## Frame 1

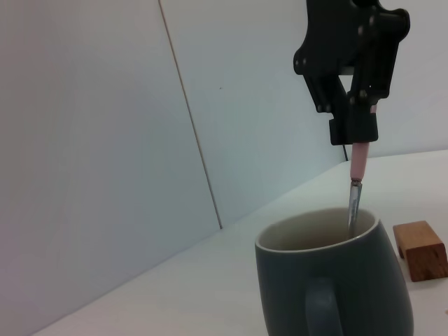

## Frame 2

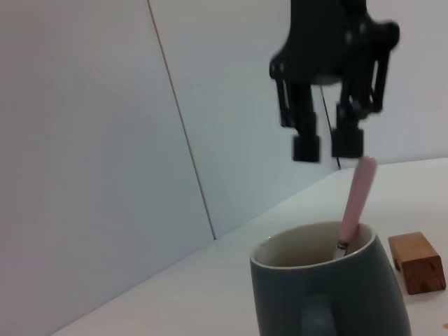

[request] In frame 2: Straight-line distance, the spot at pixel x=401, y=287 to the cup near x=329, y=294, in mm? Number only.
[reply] 178
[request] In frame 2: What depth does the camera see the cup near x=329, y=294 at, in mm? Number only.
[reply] 228
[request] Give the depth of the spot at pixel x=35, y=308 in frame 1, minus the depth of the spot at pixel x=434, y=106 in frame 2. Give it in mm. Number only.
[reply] -326
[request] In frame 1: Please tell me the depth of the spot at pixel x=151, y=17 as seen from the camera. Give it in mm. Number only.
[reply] 590
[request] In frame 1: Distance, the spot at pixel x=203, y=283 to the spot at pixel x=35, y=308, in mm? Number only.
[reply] 185
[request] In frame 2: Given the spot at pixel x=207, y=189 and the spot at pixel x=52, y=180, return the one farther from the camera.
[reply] spot at pixel x=207, y=189
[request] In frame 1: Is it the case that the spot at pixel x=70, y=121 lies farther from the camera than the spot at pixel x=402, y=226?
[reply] Yep.
